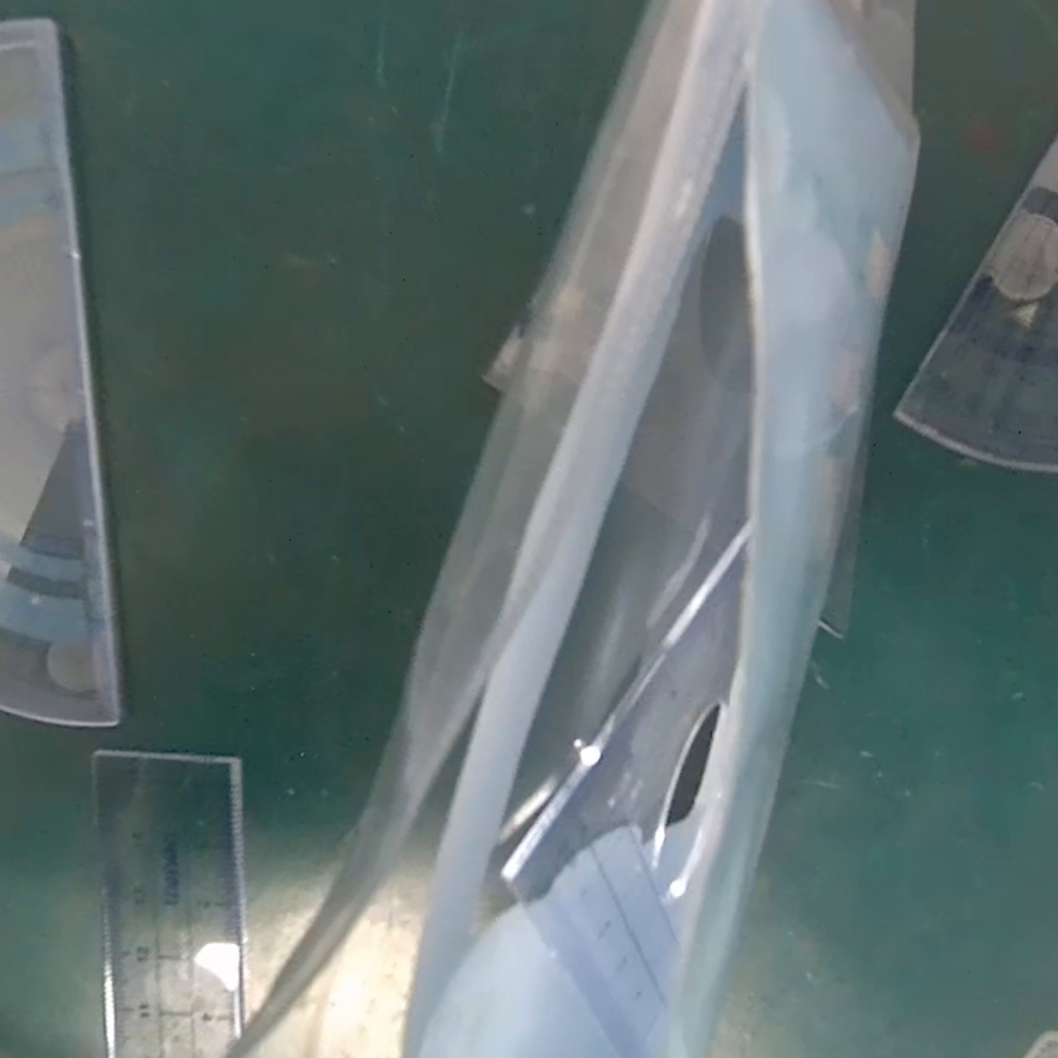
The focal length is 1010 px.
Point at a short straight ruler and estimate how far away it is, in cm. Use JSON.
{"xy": [165, 928], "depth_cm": 17.8}
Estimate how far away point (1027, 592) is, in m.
0.155
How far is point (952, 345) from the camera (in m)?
0.151
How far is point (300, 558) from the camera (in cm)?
16.7
